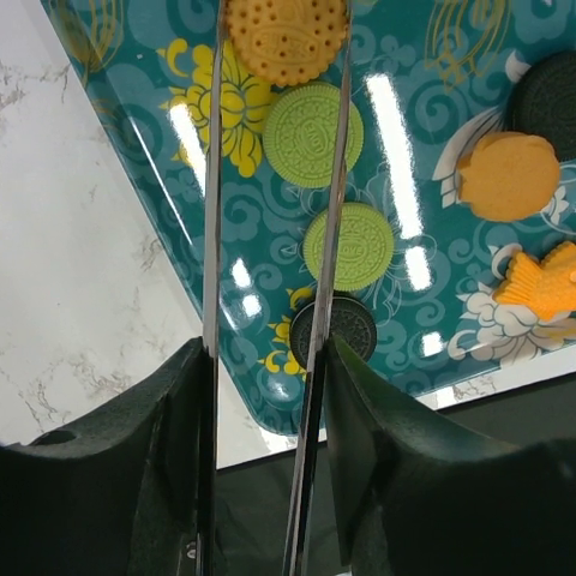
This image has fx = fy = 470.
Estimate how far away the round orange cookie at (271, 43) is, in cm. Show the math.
Physical size ≈ 4.4 cm
Edge pixels: (233, 43), (342, 43)
Apparent size = 342 − 233 = 109 px
Distance from the camera = focal length × physical size / apparent size = 470 × 4.4 / 109 = 19.0 cm
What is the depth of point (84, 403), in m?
0.28
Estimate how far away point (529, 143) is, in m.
0.20
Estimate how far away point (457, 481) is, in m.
0.04
